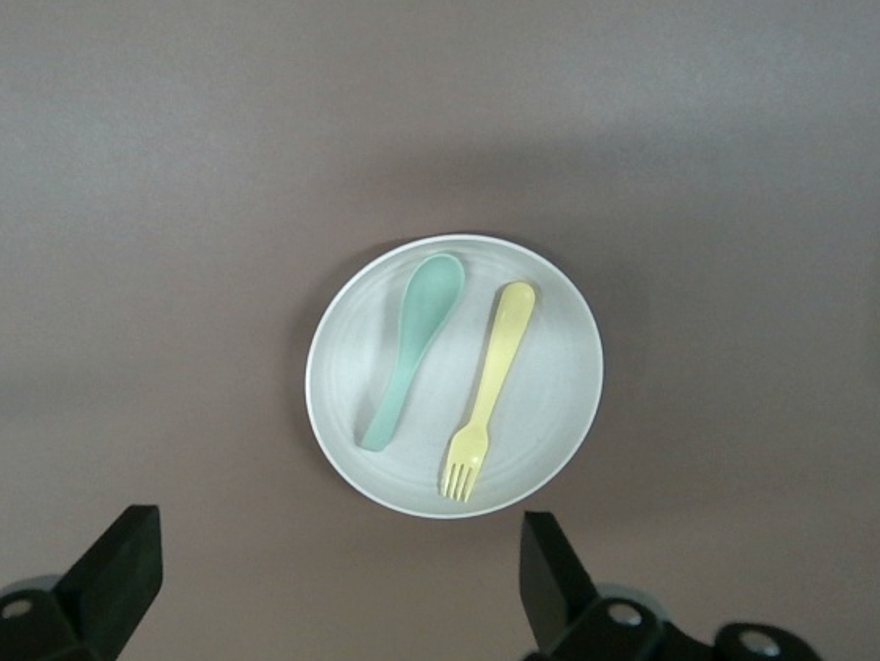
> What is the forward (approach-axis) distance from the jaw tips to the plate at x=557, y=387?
26.6 cm.
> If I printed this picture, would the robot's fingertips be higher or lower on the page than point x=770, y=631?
In the picture, the robot's fingertips appear higher than point x=770, y=631.
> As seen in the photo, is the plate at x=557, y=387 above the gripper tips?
Yes.
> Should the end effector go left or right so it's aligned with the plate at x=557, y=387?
From what I can see, right.
